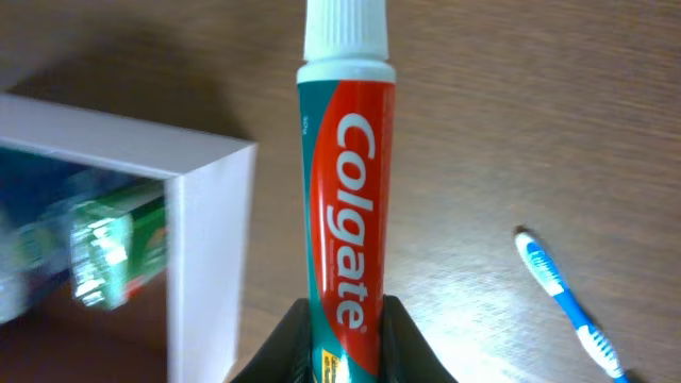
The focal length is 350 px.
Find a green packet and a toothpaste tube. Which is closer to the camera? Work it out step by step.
Green packet: pixel (119, 219), depth ≈ 16.2 cm
Toothpaste tube: pixel (346, 76), depth ≈ 6.2 cm
Compare the depths: 6.2 < 16.2
Answer: toothpaste tube
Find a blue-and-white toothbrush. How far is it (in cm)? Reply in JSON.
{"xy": [535, 256], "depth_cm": 22.5}
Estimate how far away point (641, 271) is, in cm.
22.3
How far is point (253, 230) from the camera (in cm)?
25.2
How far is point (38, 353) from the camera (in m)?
0.266
